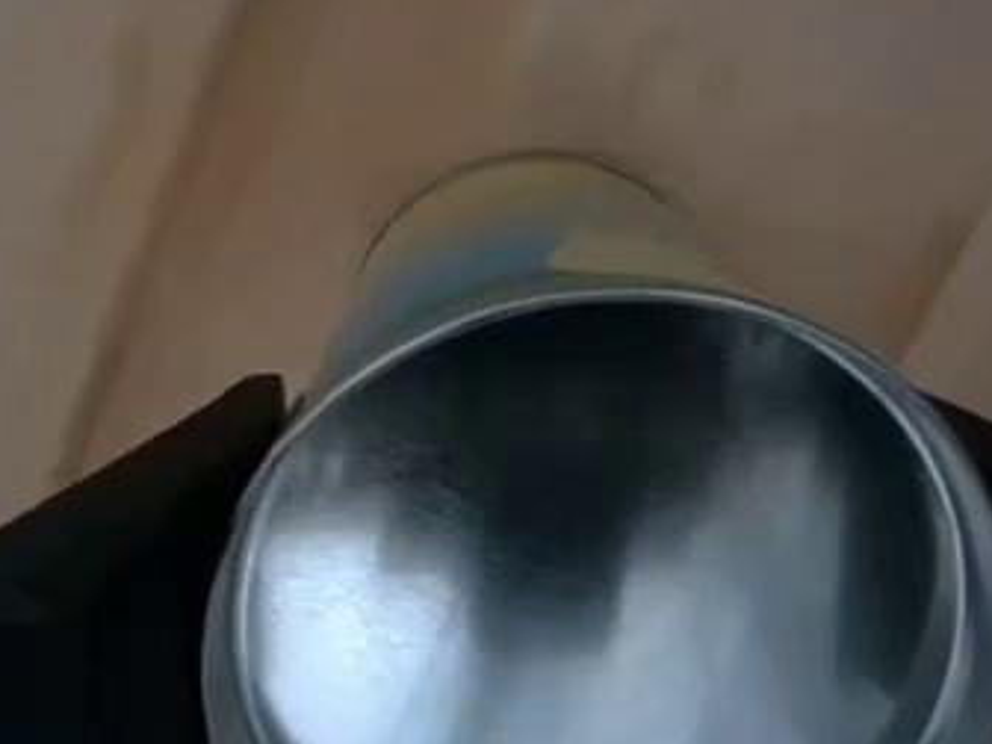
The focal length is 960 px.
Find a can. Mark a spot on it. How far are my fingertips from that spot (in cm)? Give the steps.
Where the fingertips would meet: pixel (603, 439), depth ~ 11.0 cm
Can: pixel (609, 488), depth ~ 7.7 cm
Forward = object depth - fingertip depth = 7.7 - 11.0 = -3.3 cm
Right of the fingertips ~ -0.2 cm
Down from the fingertips ~ -0.2 cm
Straight-line distance = sqrt(forward**2 + right**2 + down**2) = sqrt((-3.3)**2 + (-0.2)**2 + (-0.2)**2) = 3.3 cm
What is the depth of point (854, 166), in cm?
17.3
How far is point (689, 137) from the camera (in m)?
0.170
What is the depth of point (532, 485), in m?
0.077
